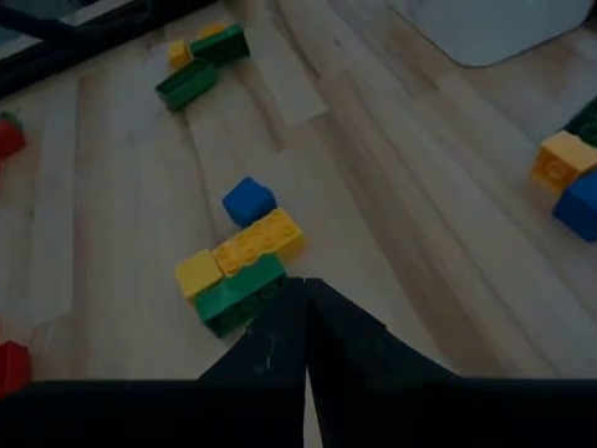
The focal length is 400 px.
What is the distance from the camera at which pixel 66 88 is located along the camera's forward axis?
0.532 meters

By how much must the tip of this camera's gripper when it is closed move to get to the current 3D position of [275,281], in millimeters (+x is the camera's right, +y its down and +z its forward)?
(-18, 19, 160)

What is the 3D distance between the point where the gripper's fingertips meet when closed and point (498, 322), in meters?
0.191

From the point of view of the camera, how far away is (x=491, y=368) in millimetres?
240

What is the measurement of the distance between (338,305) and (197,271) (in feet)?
0.692

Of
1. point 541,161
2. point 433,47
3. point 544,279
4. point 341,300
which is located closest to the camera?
point 341,300

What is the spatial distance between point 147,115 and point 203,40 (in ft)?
0.353

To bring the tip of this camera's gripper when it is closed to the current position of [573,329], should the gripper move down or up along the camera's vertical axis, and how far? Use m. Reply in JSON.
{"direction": "down", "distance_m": 0.042}

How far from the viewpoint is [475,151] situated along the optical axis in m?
0.329

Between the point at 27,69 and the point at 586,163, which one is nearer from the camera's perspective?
the point at 586,163

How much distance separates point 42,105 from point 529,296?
59.4cm

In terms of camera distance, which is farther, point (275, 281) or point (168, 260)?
point (168, 260)

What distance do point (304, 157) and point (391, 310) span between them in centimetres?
15.9

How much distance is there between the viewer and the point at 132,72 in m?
0.515

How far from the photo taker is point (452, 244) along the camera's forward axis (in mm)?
288

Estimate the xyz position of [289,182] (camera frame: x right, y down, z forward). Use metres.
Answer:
(-0.009, -0.036, 0.351)

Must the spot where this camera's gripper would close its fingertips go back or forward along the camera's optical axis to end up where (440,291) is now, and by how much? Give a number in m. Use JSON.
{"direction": "forward", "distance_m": 0.162}

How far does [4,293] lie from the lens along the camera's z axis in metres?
0.349

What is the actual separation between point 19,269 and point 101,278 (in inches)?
3.87

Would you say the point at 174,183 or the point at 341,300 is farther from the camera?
the point at 174,183

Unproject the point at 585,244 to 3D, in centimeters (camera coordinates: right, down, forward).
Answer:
(18.3, 1.3, 27.0)

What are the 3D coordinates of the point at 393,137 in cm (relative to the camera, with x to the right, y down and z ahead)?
(8.1, -7.4, 35.5)

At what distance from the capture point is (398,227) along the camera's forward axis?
30.5cm

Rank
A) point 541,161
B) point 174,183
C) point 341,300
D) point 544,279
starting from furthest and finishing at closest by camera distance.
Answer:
point 174,183
point 541,161
point 544,279
point 341,300

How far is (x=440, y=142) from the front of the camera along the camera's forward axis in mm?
341

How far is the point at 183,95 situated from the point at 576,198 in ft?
1.200

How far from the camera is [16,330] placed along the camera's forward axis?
12.71 inches
